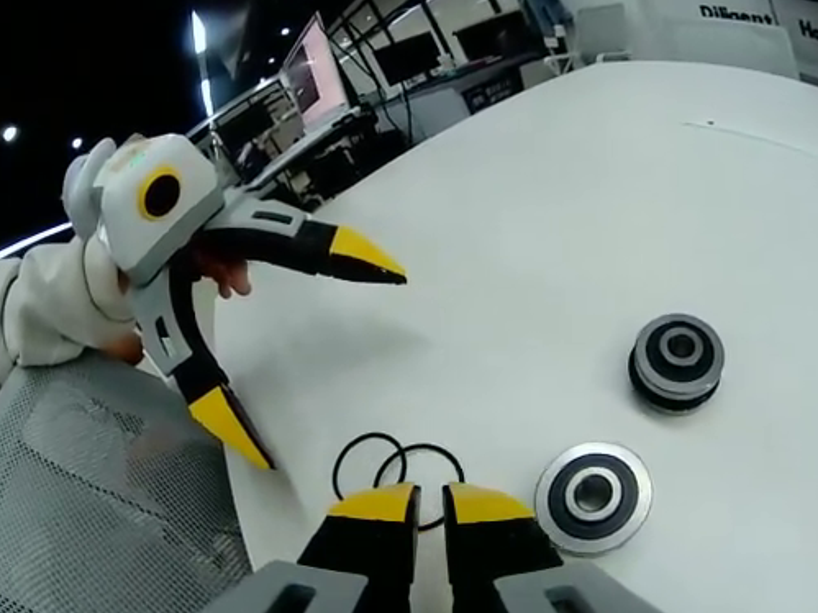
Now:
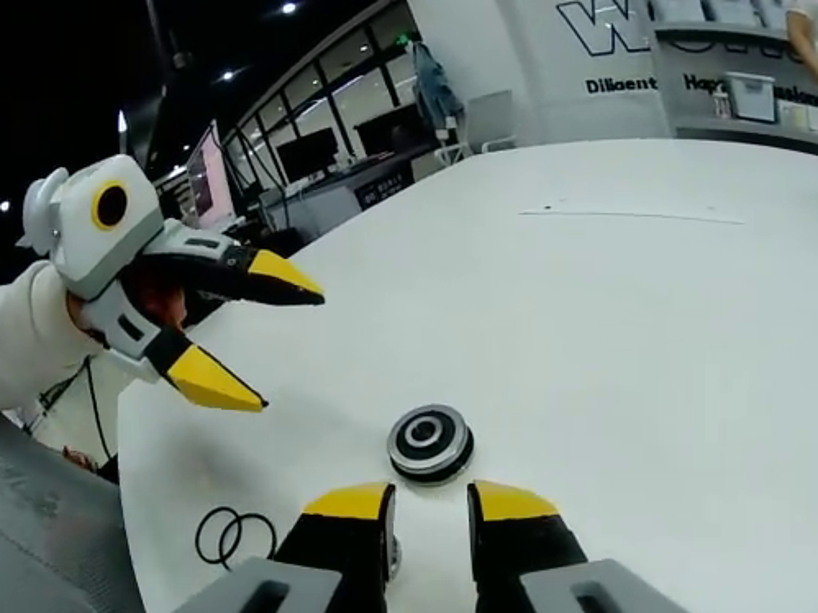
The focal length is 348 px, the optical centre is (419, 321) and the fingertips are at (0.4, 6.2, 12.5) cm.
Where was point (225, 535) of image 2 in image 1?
[384, 469]
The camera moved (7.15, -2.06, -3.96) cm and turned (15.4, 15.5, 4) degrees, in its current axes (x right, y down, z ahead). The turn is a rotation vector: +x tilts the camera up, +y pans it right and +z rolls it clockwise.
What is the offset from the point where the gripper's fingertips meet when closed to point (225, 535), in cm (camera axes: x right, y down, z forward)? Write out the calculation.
Match in image 1: (384, 469)
Lens distortion: too large to triangulate
Estimated depth ≈ 16.3 cm
Right of the camera ≈ -12.3 cm
Down from the camera ≈ 13.5 cm
From the fingertips = (right, down, depth) − fingertips = (-12.3, 13.5, 16.3) − (0.4, 6.2, 12.5) = (-12.7, 7.3, 3.8) cm
If I closed now, would that point be between the fingertips? no
